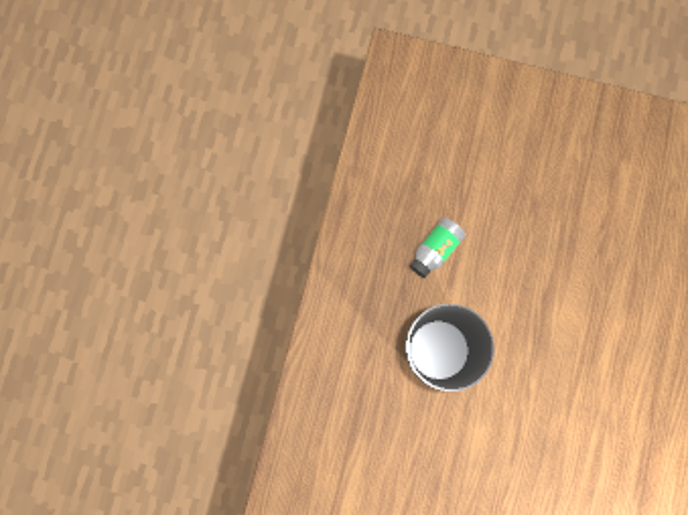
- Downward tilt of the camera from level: 80°
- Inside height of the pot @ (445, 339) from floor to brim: 9.7 centimeters
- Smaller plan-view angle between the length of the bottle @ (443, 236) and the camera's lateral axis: 51°
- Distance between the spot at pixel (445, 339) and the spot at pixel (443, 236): 15.7 centimeters
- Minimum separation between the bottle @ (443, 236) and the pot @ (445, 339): 5.7 centimeters
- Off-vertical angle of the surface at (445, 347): 90°
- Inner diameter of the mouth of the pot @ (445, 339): 11.5 centimeters
